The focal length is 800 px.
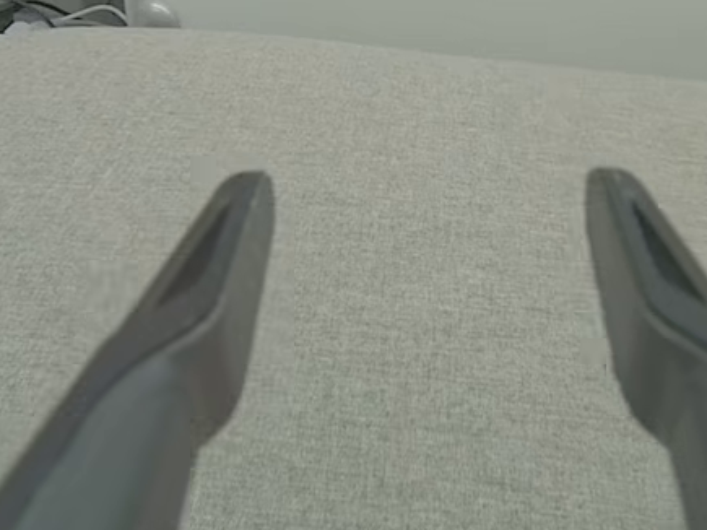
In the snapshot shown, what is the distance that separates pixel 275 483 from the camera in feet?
0.796

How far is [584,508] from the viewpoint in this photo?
0.237 meters

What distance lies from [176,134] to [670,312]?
31.4 cm

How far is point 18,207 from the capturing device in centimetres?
32.9

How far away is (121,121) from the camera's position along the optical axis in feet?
1.229

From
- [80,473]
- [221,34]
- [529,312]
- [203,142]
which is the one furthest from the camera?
[221,34]

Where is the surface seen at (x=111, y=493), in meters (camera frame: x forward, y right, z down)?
(0.069, -0.020, 0.018)

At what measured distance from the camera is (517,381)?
0.266 metres

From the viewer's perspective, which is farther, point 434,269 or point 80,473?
point 434,269

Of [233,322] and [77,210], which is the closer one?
[233,322]

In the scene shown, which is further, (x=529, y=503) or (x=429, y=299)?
(x=429, y=299)

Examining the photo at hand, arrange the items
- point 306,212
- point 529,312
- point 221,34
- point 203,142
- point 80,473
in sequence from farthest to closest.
point 221,34 → point 203,142 → point 306,212 → point 529,312 → point 80,473

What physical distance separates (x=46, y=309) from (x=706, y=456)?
0.257 meters

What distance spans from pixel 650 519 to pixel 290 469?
105mm

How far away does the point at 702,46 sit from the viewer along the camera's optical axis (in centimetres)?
63.0

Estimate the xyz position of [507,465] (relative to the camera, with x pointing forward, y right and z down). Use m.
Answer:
(0.246, 0.047, 0.059)

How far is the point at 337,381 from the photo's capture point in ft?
0.871

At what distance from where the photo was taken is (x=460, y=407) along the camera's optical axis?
0.260 metres

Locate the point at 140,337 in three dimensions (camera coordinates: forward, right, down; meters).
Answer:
(0.081, -0.021, 0.007)

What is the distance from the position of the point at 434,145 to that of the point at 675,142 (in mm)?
118

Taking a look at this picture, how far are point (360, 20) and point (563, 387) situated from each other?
490 millimetres

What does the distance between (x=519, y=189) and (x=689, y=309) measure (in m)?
0.261

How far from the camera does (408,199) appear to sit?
33.1 centimetres
